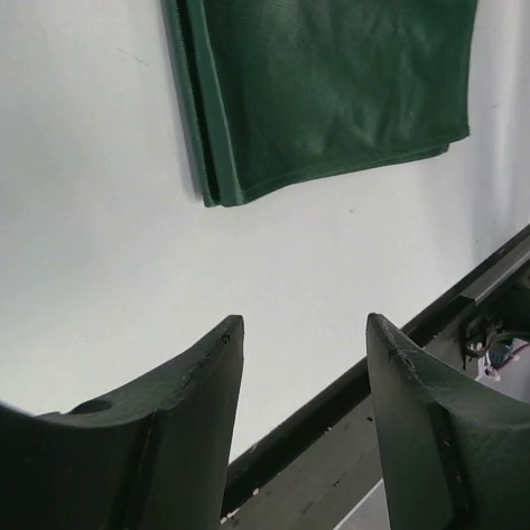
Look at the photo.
Question: The gripper tips — how far from the cloth at (303, 90)? Answer in a sentence.
Answer: I estimate 157 millimetres.

